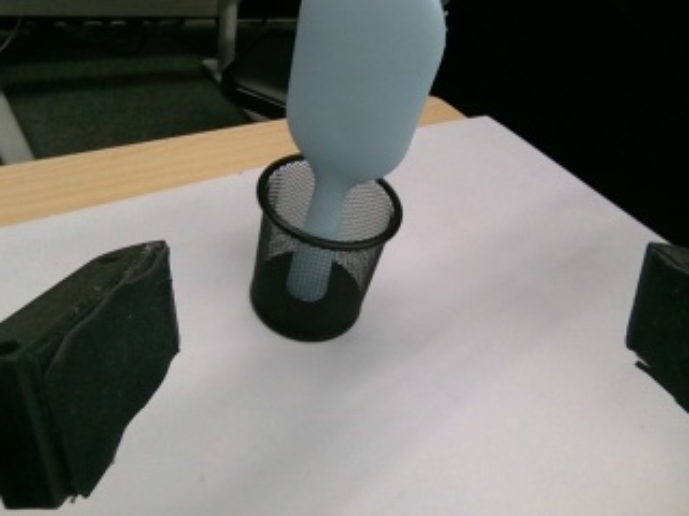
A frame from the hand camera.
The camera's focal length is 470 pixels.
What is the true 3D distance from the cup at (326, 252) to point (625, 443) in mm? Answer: Around 261 millimetres, point to point.
